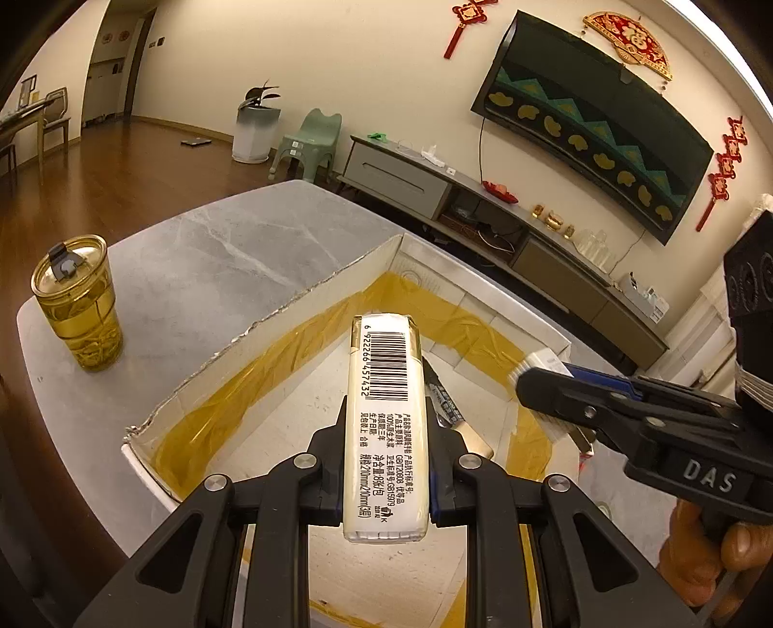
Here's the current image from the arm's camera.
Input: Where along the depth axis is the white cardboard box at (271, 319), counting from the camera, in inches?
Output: 6.3 inches or so.
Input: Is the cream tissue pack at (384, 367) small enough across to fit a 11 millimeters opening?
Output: No.
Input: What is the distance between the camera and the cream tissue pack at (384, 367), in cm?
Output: Depth: 9.0 centimeters.
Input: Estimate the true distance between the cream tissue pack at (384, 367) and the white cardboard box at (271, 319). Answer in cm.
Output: Around 9.7 centimeters.
